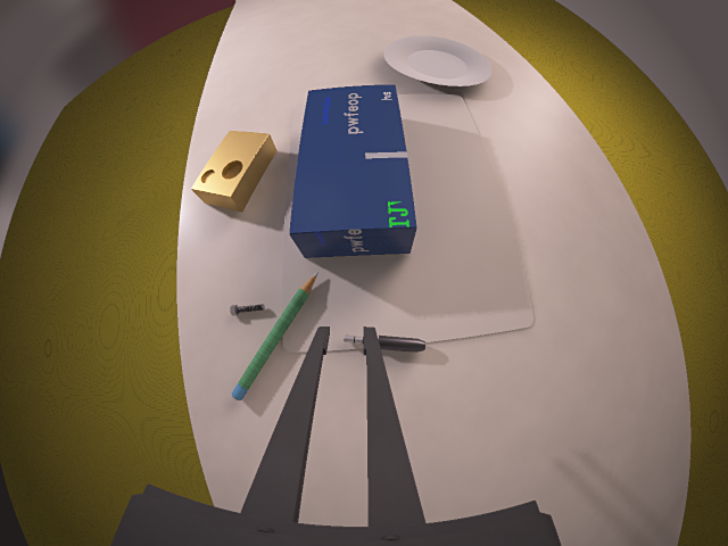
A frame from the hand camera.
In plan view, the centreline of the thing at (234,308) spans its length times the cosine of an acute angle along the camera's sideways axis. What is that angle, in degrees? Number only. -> 7
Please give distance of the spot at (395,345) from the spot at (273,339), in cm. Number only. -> 10.7
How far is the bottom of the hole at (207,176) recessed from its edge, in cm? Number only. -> 0.4
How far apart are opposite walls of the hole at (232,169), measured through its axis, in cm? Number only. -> 2.7
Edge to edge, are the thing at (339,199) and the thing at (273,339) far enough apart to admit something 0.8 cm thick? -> Yep.
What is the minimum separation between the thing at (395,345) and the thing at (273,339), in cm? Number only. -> 4.7
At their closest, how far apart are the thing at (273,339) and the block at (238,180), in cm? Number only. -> 12.0
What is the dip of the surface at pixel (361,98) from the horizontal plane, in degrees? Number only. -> 0
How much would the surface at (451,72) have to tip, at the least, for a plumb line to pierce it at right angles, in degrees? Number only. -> 1
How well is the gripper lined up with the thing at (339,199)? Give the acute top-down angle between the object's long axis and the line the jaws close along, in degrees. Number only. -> 89
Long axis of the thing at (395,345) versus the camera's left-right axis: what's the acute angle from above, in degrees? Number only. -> 6
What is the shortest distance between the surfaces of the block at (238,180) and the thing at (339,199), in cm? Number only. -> 4.7
